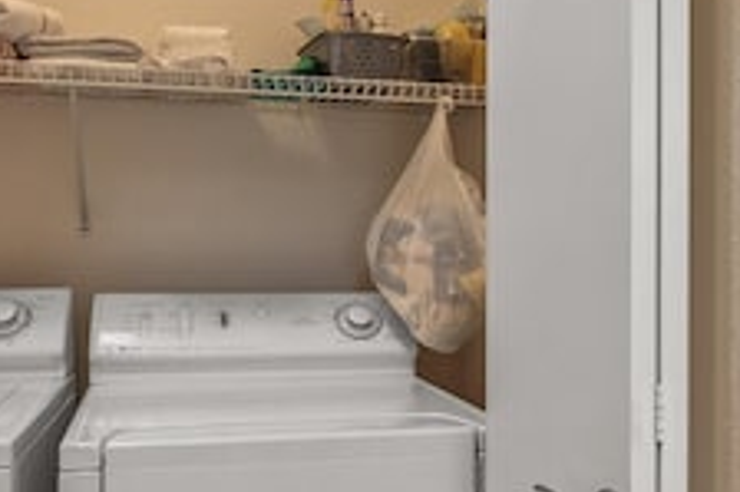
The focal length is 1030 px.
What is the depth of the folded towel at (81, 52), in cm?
212.5
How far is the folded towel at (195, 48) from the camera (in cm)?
220.5
